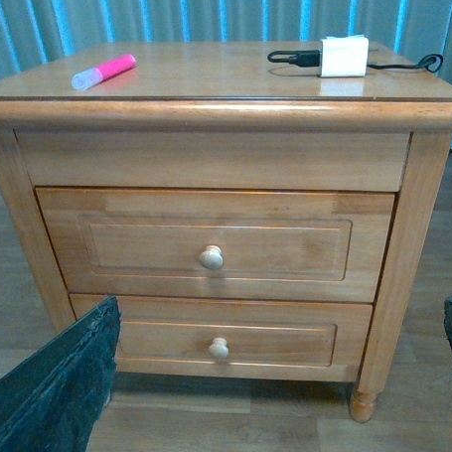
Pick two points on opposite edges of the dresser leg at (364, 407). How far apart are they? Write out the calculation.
Physical size ≈ 3.5 cm
Opposite edges: (349, 405), (373, 409)
Apparent size = √((373 − 349)² + (409 − 405)²) = 24 px
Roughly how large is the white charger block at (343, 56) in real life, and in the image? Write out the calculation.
Physical size ≈ 4.7 cm
Opposite edges: (321, 56), (367, 56)
Apparent size = 367 − 321 = 46 px
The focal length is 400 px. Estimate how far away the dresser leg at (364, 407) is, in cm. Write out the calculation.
Distance = focal length × physical size ÷ apparent size = 400 × 3.5 ÷ 24 = 58.3 cm
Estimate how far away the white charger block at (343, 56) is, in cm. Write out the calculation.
Distance = focal length × physical size ÷ apparent size = 400 × 4.7 ÷ 46 = 40.9 cm
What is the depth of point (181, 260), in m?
0.445
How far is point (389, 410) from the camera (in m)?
0.614
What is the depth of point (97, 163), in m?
0.385
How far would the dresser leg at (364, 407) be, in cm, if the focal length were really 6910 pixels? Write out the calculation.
Distance = focal length × physical size ÷ apparent size = 6910 × 3.5 ÷ 24 = 1007.7 cm
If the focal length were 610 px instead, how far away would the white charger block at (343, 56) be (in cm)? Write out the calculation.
Distance = focal length × physical size ÷ apparent size = 610 × 4.7 ÷ 46 = 62.3 cm
